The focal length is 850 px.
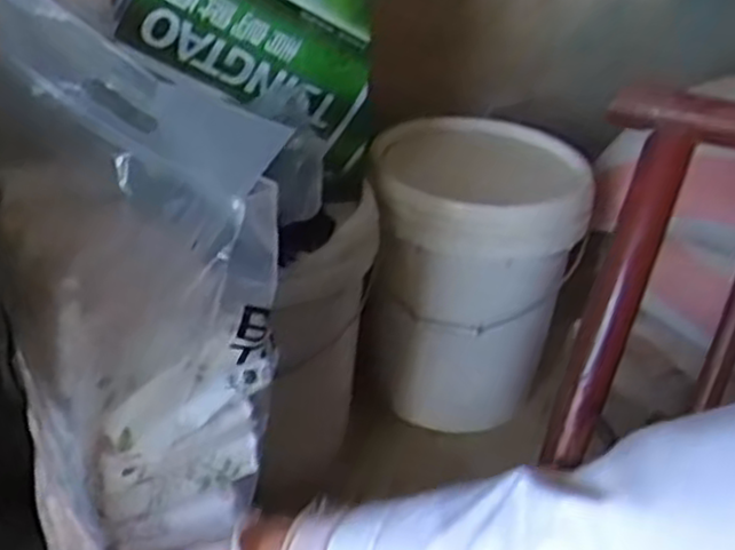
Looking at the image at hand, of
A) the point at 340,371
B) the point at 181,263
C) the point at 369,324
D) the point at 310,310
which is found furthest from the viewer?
the point at 369,324

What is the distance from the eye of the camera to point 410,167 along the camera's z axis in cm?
131.2

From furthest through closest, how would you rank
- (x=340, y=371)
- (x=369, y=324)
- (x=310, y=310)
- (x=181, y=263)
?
1. (x=369, y=324)
2. (x=340, y=371)
3. (x=310, y=310)
4. (x=181, y=263)

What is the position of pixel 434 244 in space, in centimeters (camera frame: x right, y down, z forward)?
(8.5, -3.9, 108.0)

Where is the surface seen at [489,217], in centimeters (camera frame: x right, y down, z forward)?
(15.1, -7.1, 104.9)

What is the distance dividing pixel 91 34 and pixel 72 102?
0.068 m

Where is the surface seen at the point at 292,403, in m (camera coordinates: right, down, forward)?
(-0.093, 0.158, 1.043)

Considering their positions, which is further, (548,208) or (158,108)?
(548,208)

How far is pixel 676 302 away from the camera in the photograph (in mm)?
1103

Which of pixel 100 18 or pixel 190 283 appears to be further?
pixel 100 18

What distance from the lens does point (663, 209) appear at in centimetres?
64.3

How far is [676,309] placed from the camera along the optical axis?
1.102 metres

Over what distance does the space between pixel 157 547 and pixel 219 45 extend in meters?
0.517

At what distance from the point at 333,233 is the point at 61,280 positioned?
0.332 m

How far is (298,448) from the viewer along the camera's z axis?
3.547 feet

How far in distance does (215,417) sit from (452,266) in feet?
1.611

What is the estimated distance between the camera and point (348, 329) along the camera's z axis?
42.61 inches

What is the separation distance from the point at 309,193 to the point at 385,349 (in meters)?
0.387

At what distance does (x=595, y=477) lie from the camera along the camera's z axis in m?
0.230

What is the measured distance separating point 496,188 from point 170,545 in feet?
2.734

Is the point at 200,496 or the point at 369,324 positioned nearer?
the point at 200,496

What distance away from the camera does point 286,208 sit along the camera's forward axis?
2.891ft

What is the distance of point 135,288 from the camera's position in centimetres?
68.7
